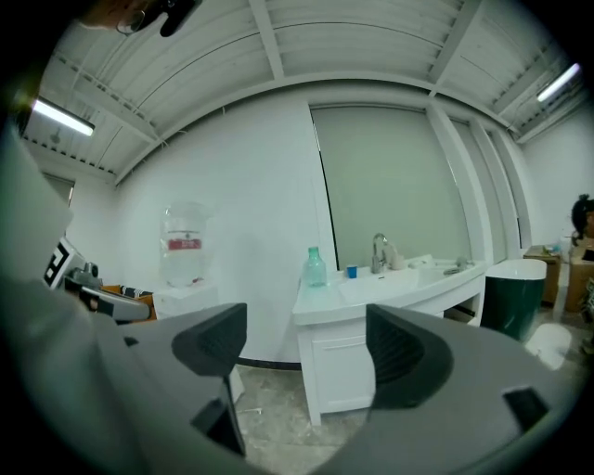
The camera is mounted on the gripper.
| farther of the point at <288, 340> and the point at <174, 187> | The point at <174, 187> |
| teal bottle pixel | <316, 268> |
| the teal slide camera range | Not found |
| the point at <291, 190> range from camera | 1.018 metres |
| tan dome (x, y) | No tan dome in this image |
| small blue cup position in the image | <352, 272> |
